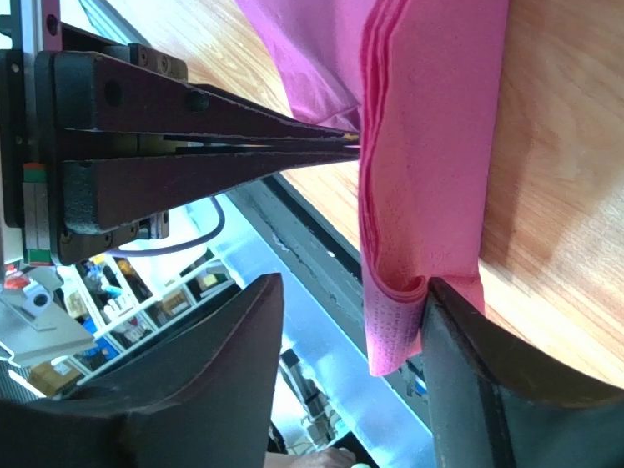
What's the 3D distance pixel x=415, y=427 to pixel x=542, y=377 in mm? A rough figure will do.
I'd say 416 mm.
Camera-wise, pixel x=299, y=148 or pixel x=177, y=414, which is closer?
That would be pixel x=177, y=414.
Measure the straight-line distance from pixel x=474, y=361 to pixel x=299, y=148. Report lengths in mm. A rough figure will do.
Estimated: 143 mm.
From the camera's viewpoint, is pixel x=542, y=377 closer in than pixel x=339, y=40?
yes
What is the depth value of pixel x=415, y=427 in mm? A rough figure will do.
Roughly 460 mm from the viewpoint.
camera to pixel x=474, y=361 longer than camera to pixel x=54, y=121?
no
